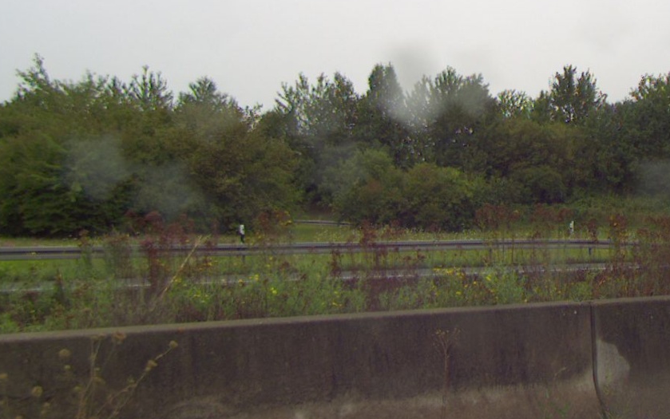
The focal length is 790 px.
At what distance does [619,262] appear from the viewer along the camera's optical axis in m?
5.26

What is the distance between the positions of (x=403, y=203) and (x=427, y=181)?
5.47 feet

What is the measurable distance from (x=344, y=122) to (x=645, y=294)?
200 feet

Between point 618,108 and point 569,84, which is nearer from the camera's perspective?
point 618,108

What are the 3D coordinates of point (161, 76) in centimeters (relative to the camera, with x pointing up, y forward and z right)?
(1225, 7744, -1621)

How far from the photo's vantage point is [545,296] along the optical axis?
4738 millimetres

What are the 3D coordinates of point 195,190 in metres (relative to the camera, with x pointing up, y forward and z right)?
(0.79, 34.30, -5.79)

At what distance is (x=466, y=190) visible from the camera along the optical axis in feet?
133

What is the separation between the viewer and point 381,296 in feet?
17.1

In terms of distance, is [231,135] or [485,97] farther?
[485,97]

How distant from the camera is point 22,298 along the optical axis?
5103 mm

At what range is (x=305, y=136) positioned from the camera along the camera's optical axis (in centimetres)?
6540

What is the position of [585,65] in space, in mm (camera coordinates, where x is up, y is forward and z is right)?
(12610, 68944, 22786)

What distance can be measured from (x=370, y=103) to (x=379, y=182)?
25.9 meters

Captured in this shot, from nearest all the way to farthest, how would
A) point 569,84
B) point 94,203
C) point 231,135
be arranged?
point 94,203 → point 231,135 → point 569,84

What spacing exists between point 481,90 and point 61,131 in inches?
1692

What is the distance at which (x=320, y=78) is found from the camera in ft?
226

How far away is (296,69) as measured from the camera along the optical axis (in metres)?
66.7

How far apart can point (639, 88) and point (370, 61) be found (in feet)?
76.0

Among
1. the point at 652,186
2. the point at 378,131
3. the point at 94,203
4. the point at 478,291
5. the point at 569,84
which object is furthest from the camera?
the point at 569,84

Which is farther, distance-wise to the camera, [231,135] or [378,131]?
[378,131]

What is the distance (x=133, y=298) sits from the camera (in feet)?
14.8

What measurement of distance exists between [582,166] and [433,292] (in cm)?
5881
